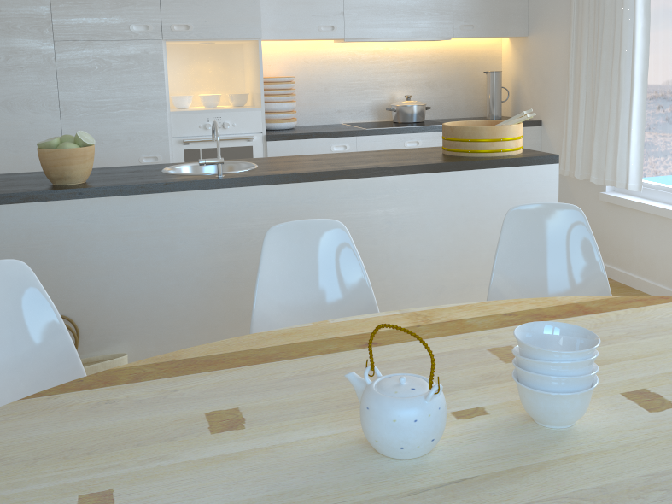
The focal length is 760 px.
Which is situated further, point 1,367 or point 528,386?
point 1,367

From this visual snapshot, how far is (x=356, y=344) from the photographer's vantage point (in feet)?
5.86

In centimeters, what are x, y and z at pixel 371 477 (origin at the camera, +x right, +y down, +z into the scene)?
(6, 35, 123)

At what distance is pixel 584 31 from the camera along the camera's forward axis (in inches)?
180

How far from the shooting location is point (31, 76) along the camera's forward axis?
430 cm

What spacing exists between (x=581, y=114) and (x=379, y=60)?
61.8 inches

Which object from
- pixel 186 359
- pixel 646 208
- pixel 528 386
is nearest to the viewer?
pixel 528 386

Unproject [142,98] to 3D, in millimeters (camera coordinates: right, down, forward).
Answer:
(-1157, -916, 4502)

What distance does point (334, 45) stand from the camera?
5349 mm

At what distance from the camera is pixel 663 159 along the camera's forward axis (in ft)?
14.1

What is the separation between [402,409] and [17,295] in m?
1.22

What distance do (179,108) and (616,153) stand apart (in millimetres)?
2729

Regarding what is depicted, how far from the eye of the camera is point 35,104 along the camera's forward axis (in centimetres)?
435

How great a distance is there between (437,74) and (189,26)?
6.58 feet

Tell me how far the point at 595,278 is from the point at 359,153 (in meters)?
1.48

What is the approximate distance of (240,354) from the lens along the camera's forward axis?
1754 millimetres

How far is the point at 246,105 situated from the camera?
510 cm

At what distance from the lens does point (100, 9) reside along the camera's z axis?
4.33 meters

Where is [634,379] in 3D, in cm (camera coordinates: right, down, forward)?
(61, 26, 154)

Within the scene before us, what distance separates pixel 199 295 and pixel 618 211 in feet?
9.21

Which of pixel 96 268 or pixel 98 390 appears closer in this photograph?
pixel 98 390

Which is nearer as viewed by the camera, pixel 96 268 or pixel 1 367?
pixel 1 367

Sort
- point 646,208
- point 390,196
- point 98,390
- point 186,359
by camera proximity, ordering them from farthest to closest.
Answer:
point 646,208
point 390,196
point 186,359
point 98,390
